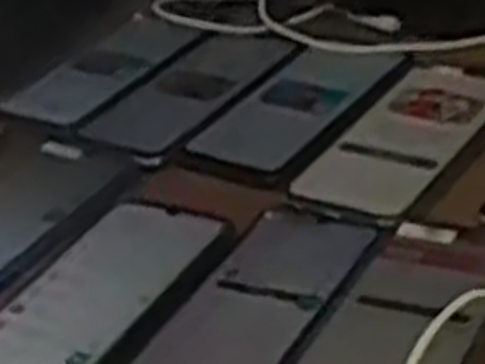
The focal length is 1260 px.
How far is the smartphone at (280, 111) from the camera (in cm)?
78.5
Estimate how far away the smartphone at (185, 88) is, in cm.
82.0
